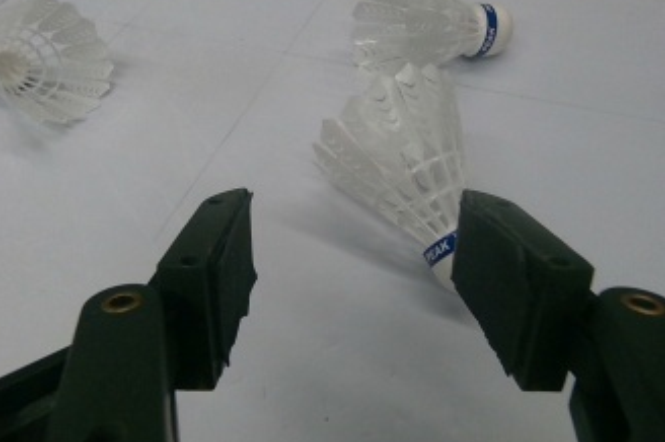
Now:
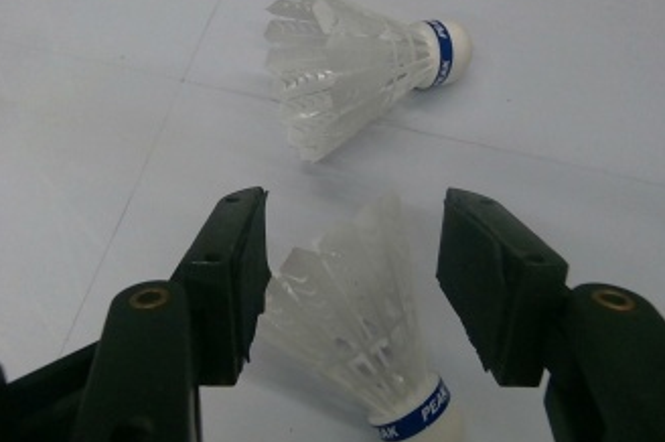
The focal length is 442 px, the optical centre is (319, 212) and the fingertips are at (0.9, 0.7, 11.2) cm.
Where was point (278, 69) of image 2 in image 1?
[359, 43]
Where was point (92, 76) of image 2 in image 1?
[218, 49]
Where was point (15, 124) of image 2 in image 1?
[158, 76]
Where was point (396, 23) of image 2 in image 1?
[458, 1]
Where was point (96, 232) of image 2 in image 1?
[209, 141]
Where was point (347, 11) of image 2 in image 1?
out of view
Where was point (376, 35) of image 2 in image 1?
[439, 13]
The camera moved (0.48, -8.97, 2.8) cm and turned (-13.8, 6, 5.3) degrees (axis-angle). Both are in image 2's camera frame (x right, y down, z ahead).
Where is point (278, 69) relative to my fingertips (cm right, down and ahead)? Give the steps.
Same point in image 1: (359, 43)
Lens distortion: small
Without the rotation = (359, 43) rotated by (13.8, -6, -5.3) degrees = (291, -95)
Parallax in y = -95 - 69 = -164 px
Pixels from centre = -95 - 212 = -307 px
Depth = (focal length * move down - pixels from centre * move ahead) / parallax = (442 * (-8.97) - (-307) * 2.8) / (-164) = (-3964.74 - (-859.6)) / (-164) = -3105.14 / (-164) = 18.9 cm
Right of the camera = (x - centre x) * depth / focal length = (278 - 319) * 18.9 / 442 = -1.8 cm
Down from the camera = (y - centre y) * depth / focal length = (69 - 212) * 18.9 / 442 = -6.1 cm
Offset = (right, down, depth) - fingertips = (-1.8, -6.1, 18.9) - (0.9, 0.7, 11.2) = (-2.7, -6.8, 7.7) cm
Between the fingers? no
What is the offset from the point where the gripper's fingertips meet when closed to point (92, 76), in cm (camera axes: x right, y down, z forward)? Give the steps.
Same point in image 1: (218, 49)
Lens distortion: small
Without the rotation = (218, 49) rotated by (13.8, -6, -5.3) degrees = (128, -80)
Parallax in y = -80 - 76 = -156 px
Pixels from centre = -80 - 212 = -292 px
Depth = (focal length * move down - pixels from centre * move ahead) / parallax = (442 * (-8.97) - (-292) * 2.8) / (-156) = (-3964.74 - (-817.6)) / (-156) = -3147.14 / (-156) = 20.2 cm
Right of the camera = (x - centre x) * depth / focal length = (92 - 319) * 20.2 / 442 = -10.4 cm
Down from the camera = (y - centre y) * depth / focal length = (76 - 212) * 20.2 / 442 = -6.2 cm
Offset = (right, down, depth) - fingertips = (-10.4, -6.2, 20.2) - (0.9, 0.7, 11.2) = (-11.3, -6.9, 9.0) cm
Between the fingers? no
